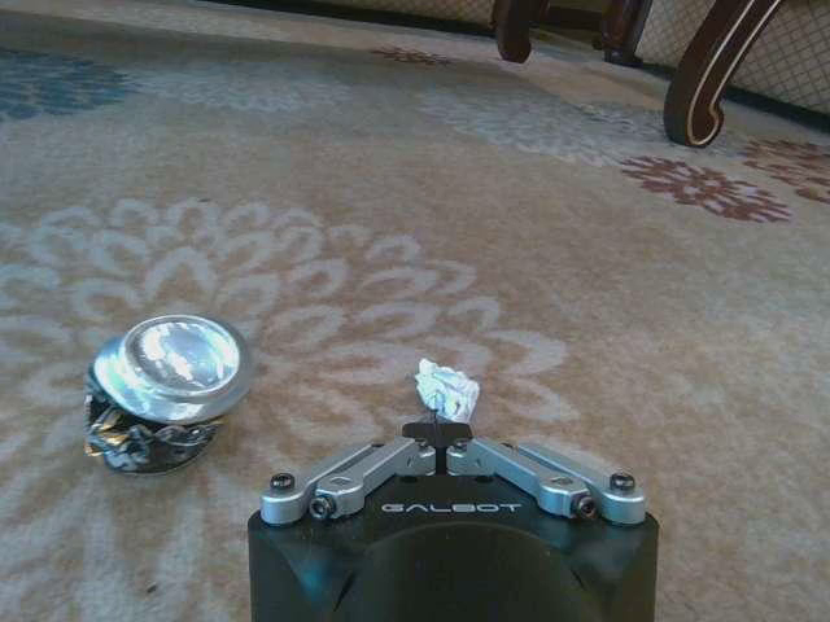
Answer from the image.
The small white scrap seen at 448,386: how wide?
about 3 centimeters
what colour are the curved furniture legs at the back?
dark reddish brown
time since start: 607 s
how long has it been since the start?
607 seconds
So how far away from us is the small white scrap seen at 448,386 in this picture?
about 27 centimeters
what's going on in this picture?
a robot gripper is reaching over a patterned carpet towards a crumpled white scrap, with a crushed shiny can to the left and dark furniture legs in the background.
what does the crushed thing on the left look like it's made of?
it looks like it's made of shiny metal.
